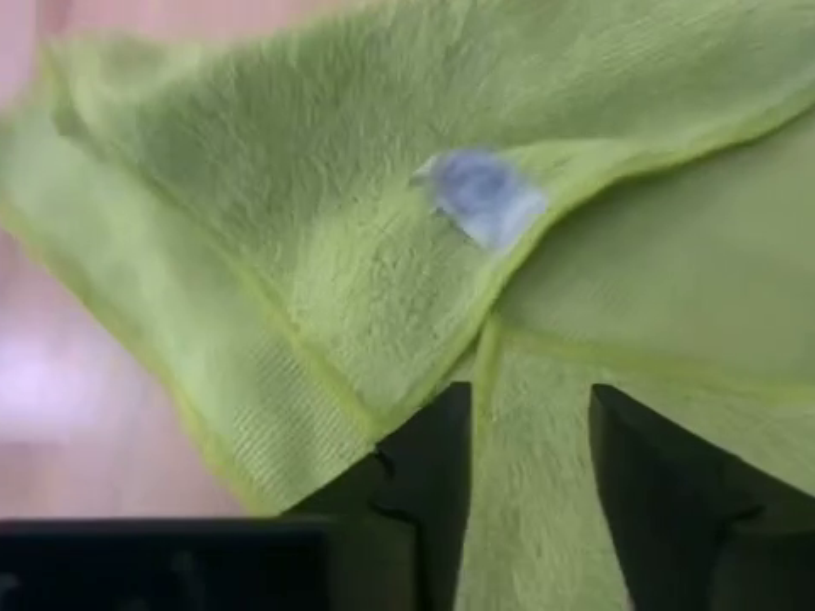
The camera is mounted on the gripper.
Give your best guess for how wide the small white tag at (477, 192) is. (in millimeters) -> 22 mm
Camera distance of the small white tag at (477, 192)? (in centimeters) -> 15 cm
